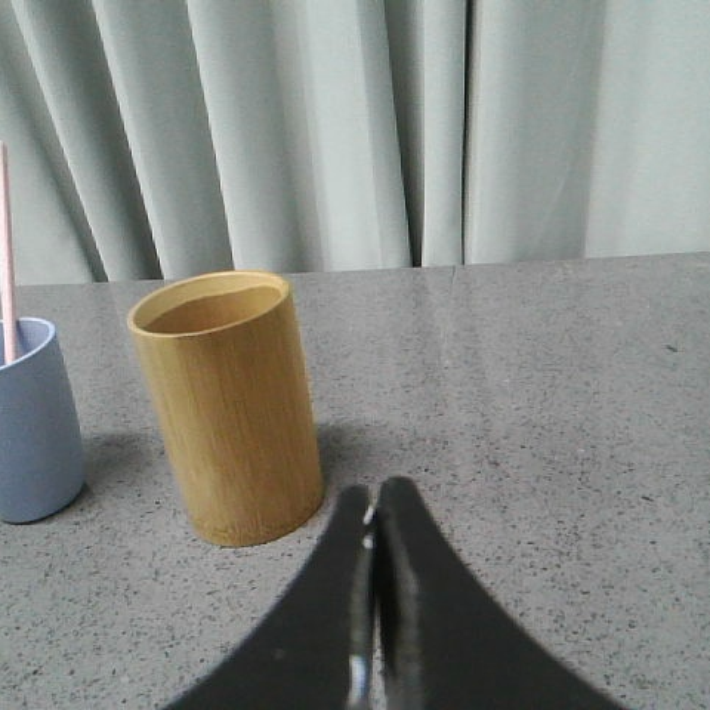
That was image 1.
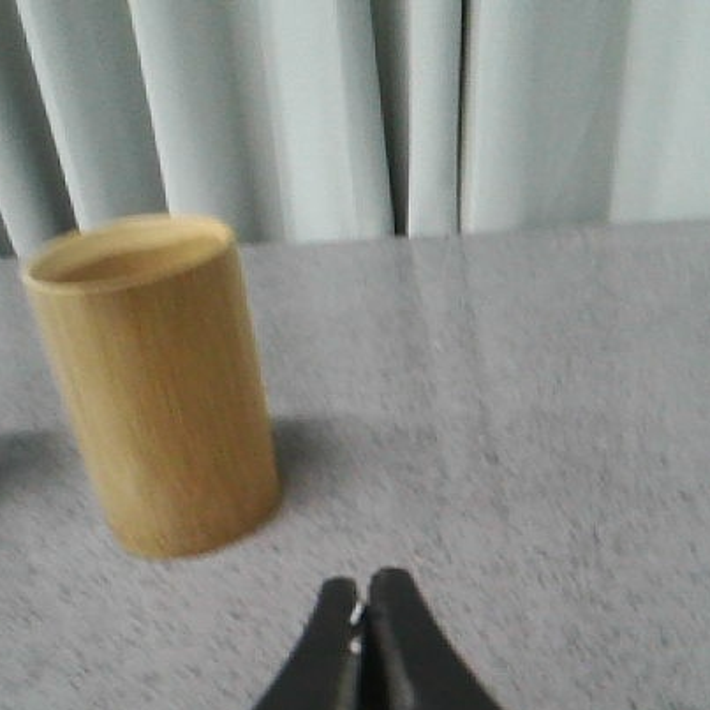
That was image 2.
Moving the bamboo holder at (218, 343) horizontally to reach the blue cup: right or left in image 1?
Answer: left
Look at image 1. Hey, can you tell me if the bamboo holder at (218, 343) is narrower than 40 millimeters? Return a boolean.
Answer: false
